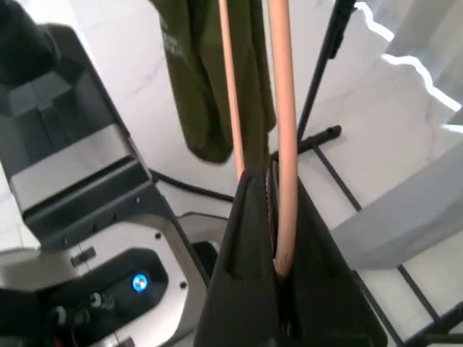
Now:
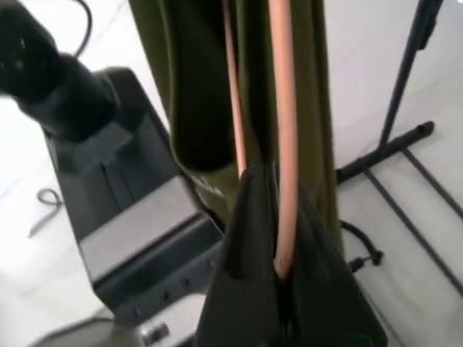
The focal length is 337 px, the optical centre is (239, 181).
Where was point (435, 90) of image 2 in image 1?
[345, 100]
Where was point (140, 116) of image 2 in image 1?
[80, 70]
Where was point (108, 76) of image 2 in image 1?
[50, 31]
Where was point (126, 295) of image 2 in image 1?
[54, 226]
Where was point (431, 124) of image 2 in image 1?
[338, 128]
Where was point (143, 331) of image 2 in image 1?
[70, 254]
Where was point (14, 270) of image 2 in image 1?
out of view
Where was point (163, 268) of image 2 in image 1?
[93, 203]
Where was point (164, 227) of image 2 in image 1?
[97, 166]
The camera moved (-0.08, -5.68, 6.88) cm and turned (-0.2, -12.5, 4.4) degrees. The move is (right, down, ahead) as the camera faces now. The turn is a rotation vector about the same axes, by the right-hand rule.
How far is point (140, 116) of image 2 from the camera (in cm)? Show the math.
Match in image 1: (80, 70)
Lens distortion: small
With the camera's turn undone = (80, 70) rotated by (0.2, 12.5, -4.4) degrees = (155, 86)
Disparity in y = 86 - 116 = -30 px
Pixels from centre = 86 - 181 = -95 px
Depth = (focal length * move down - pixels from centre * move ahead) / disparity = (337 * (-5.68) - (-95) * 6.88) / (-30) = (-1914.16 - (-653.6)) / (-30) = -1260.56 / (-30) = 42.0 cm
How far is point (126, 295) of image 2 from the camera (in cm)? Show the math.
Match in image 1: (54, 226)
Lens distortion: small
With the camera's turn undone = (54, 226) rotated by (0.2, 12.5, -4.4) degrees = (144, 231)
Disparity in y = 231 - 295 = -64 px
Pixels from centre = 231 - 181 = 50 px
Depth = (focal length * move down - pixels from centre * move ahead) / disparity = (337 * (-5.68) - 50 * 6.88) / (-64) = (-1914.16 - 344) / (-64) = -2258.16 / (-64) = 35.3 cm
